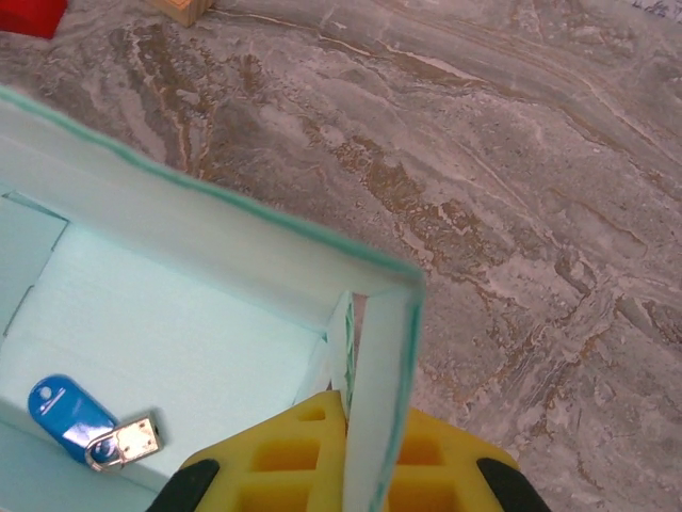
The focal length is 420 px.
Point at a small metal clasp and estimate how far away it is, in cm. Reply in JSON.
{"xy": [135, 440], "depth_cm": 18.8}
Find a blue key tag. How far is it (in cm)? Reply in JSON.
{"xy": [60, 405], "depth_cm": 19.1}
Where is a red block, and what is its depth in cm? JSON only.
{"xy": [36, 18], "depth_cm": 25.7}
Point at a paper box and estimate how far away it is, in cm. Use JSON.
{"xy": [193, 304], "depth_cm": 20.9}
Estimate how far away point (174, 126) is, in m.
0.253
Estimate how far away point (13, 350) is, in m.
0.198
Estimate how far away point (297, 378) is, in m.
0.203
